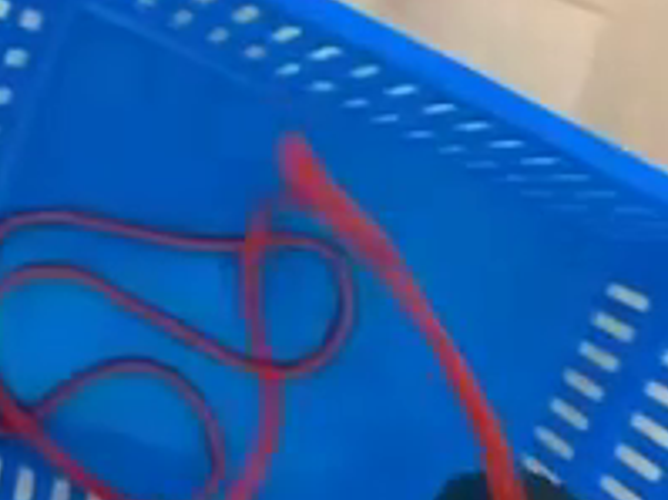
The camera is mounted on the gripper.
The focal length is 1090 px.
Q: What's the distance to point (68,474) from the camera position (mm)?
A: 220
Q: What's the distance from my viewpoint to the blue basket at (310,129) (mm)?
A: 221
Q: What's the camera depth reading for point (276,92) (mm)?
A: 217
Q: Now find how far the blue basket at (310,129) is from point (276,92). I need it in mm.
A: 10
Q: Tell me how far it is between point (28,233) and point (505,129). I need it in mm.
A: 97
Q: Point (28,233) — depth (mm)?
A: 215
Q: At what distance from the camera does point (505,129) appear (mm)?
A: 175
